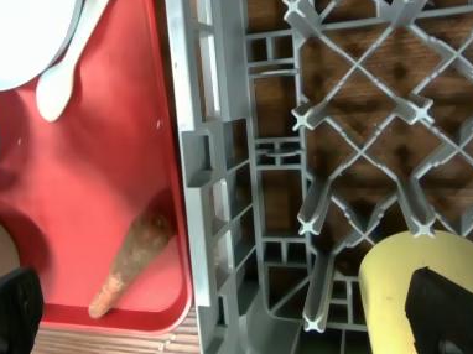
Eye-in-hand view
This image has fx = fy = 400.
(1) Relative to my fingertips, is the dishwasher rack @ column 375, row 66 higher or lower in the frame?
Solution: The dishwasher rack @ column 375, row 66 is higher in the frame.
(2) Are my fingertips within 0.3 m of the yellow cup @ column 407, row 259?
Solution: Yes.
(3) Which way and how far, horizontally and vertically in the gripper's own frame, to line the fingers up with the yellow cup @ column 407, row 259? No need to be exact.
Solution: Move the gripper 10 cm to the right and 8 cm down.
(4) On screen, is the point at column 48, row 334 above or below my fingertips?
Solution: In the image, the point at column 48, row 334 is below the fingertips.
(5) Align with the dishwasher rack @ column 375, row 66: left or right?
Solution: Going by the photo, right.
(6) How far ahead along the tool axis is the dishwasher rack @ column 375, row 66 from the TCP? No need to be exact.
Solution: 19 cm from the fingertips.
